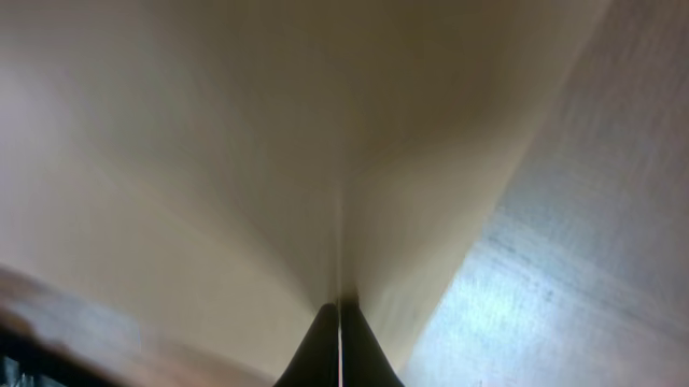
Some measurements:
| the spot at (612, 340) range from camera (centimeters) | 19.7 |
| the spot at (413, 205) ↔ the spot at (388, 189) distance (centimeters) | 1.6 |
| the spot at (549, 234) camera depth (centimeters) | 17.9 |
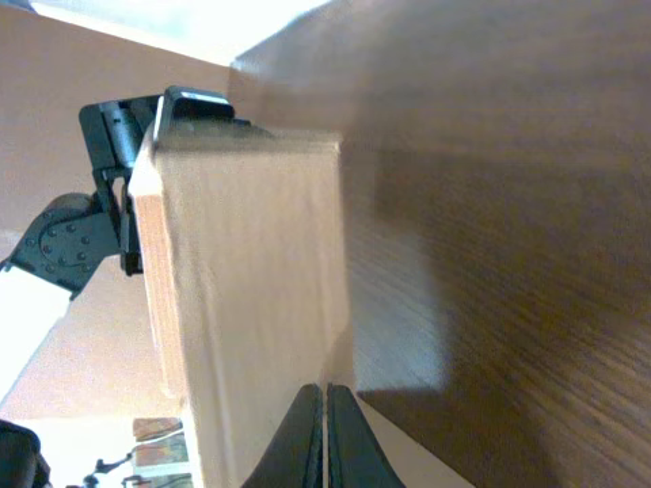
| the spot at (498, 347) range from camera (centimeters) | 21.3 |
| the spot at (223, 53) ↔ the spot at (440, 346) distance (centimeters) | 71.6 |
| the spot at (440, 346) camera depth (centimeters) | 25.1 |
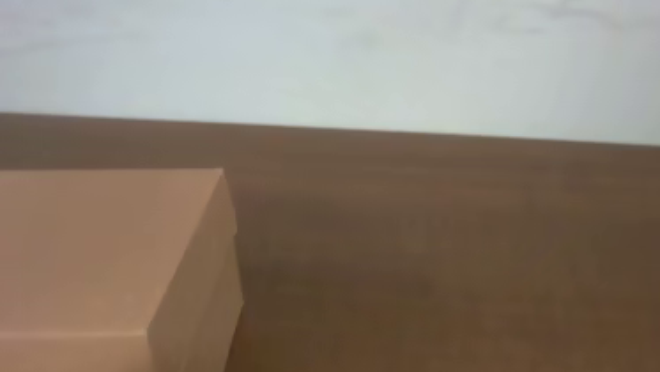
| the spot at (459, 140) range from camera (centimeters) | 60.0 |
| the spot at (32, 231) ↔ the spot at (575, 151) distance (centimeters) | 48.8 |
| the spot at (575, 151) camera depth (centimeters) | 56.9 |
